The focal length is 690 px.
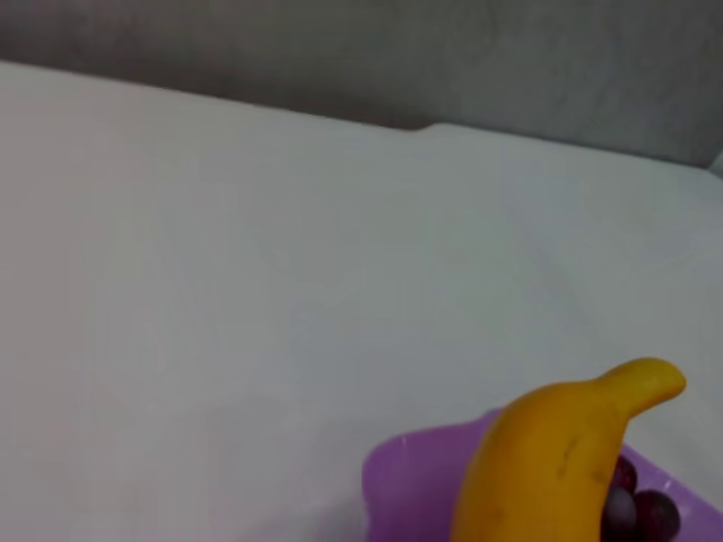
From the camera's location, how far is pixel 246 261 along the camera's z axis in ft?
1.22

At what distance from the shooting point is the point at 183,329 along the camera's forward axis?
0.32 m

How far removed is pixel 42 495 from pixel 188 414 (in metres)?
0.06

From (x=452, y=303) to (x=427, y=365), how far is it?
0.203ft

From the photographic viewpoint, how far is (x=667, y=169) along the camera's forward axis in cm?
73.2

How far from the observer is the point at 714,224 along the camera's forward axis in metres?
0.66

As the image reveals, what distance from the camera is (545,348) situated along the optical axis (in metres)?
0.41

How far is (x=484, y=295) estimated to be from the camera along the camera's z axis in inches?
16.96

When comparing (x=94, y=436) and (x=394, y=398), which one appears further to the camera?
(x=394, y=398)

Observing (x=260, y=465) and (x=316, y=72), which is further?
(x=316, y=72)

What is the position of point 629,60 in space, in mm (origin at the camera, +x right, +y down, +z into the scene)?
(255, -198, 644)

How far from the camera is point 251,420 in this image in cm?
29.6

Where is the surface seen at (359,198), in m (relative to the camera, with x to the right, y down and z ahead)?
(0.004, -0.051, 0.461)

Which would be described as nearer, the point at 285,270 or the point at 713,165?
the point at 285,270

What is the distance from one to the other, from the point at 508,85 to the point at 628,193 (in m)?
0.15

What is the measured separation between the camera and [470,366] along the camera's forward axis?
375 millimetres

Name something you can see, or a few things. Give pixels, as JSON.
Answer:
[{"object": "banana", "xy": [554, 463]}]

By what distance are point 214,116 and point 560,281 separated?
26.3 cm
